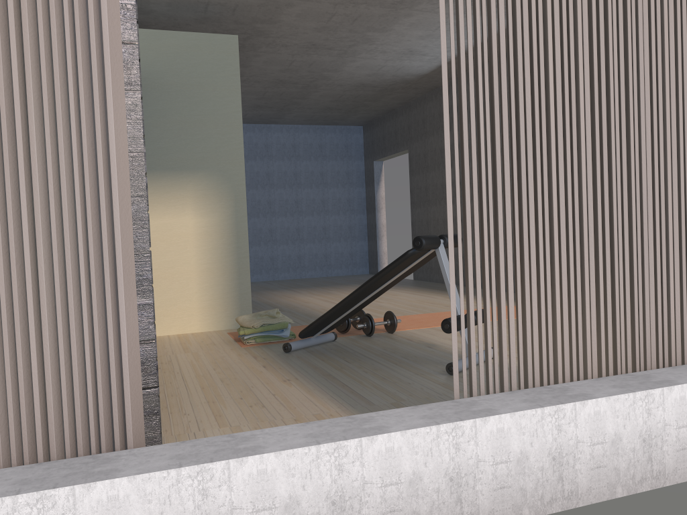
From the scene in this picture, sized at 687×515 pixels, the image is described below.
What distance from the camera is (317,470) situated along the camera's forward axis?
4.82ft

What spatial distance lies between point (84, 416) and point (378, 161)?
9559 millimetres

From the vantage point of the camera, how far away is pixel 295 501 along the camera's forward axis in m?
1.45

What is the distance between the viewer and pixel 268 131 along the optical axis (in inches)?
414

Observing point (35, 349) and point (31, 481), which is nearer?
point (31, 481)

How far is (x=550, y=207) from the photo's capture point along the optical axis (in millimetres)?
1960

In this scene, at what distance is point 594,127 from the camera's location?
6.57 ft

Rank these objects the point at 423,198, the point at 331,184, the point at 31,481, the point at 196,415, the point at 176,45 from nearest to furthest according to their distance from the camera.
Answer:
the point at 31,481, the point at 196,415, the point at 176,45, the point at 423,198, the point at 331,184

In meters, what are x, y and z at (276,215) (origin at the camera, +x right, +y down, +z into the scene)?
(-1.19, -0.75, 10.60)

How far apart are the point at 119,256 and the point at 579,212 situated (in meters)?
1.46

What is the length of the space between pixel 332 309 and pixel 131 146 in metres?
2.02

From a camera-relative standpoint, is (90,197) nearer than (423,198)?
Yes

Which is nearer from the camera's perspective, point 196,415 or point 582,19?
point 582,19

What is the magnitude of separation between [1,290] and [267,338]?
3012mm

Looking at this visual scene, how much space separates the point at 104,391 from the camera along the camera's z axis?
1507 mm

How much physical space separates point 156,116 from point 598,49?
12.3 feet

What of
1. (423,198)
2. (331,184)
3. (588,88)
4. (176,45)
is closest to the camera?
(588,88)

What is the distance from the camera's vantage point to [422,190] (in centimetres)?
897

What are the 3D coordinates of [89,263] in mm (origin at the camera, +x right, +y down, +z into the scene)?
(-641, 14, 1501)

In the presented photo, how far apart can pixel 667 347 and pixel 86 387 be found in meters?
1.90

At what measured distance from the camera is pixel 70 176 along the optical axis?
1.47 metres

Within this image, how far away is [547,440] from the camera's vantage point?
1.70 m

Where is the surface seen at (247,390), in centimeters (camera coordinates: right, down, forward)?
(-49, 68, 304)
